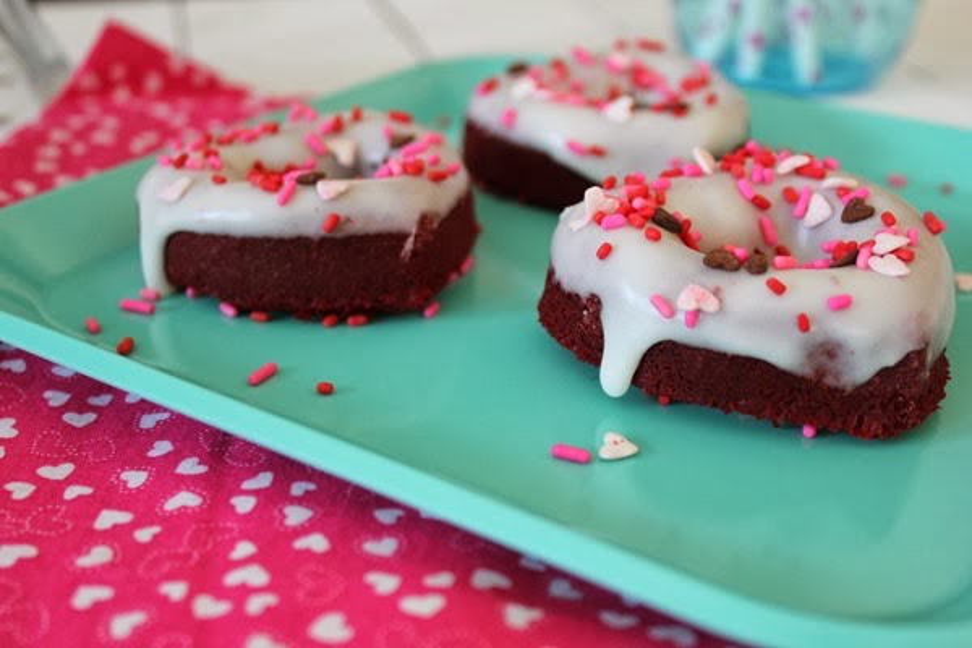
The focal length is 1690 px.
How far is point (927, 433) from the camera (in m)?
0.324
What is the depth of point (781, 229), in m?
0.357
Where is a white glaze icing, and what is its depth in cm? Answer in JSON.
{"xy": [749, 297], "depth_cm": 31.8}
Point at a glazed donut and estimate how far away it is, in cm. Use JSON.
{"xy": [757, 292], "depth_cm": 31.8}
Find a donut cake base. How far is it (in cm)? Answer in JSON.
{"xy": [755, 378], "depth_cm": 32.2}
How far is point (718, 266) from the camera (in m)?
0.323
